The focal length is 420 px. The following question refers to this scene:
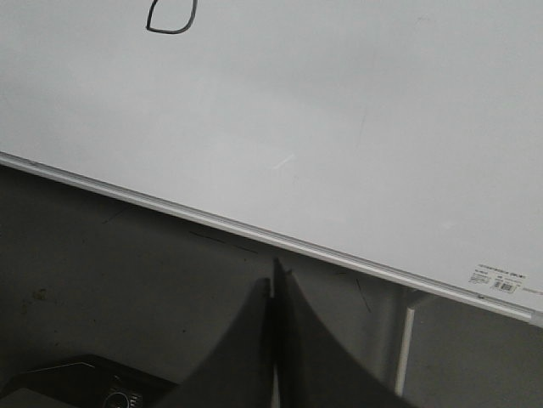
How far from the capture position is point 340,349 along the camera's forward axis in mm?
77

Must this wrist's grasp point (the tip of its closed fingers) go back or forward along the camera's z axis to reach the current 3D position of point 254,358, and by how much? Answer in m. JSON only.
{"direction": "back", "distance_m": 0.042}

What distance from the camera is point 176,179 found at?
462mm

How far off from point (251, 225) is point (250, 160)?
8.3 cm

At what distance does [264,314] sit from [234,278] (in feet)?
3.644

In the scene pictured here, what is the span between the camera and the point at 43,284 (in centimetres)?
115.3

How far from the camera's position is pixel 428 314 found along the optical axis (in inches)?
45.35

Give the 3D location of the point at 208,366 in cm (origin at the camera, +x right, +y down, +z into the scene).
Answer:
(-1.0, 3.0, 7.3)

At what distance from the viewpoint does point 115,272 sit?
117.3cm

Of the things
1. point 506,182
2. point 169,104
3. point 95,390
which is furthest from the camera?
point 95,390

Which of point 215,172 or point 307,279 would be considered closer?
point 215,172

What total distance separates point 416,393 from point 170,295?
0.686 metres

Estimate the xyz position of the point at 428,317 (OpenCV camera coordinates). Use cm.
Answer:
(43.7, 33.6, 115.0)

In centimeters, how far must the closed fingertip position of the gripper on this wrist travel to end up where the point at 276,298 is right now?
1.9

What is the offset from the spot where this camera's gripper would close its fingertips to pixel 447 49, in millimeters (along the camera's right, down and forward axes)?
(138, -146, 216)

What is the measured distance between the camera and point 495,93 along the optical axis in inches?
13.37

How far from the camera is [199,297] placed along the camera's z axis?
1.153 meters

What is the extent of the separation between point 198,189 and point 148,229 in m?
0.818

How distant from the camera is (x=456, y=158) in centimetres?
37.5

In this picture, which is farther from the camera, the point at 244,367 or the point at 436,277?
the point at 436,277

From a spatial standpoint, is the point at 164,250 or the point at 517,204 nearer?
the point at 517,204

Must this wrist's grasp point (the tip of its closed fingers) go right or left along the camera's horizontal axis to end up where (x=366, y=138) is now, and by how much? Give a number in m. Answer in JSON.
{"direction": "right", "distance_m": 0.087}

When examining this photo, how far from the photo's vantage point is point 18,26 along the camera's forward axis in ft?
1.348

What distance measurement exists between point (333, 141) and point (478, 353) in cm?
98.9

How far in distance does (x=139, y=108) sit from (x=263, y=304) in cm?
37.4

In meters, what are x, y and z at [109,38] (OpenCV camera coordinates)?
(-0.150, -0.146, 0.397)

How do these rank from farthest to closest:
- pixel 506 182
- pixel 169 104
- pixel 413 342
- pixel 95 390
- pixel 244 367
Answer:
pixel 413 342 > pixel 95 390 > pixel 169 104 > pixel 506 182 > pixel 244 367
